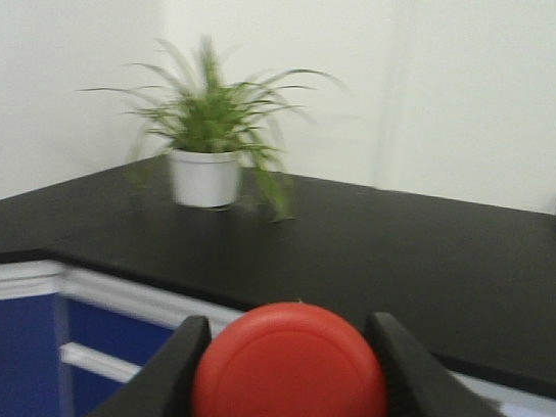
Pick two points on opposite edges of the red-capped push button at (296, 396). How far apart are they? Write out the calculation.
Physical size ~ 3.5 cm
Opposite edges: (192, 396), (385, 396)
Size in the image = 385 - 192 = 193 px
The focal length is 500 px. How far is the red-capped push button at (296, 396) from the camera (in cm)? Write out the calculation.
Distance = focal length * physical size / size in the image = 500 * 3.5 / 193 = 9.1 cm
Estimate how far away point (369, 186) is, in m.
1.327
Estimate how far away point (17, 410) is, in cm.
99.2
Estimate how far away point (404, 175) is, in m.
1.384
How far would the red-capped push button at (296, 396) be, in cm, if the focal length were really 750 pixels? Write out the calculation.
Distance = focal length * physical size / size in the image = 750 * 3.5 / 193 = 13.6 cm
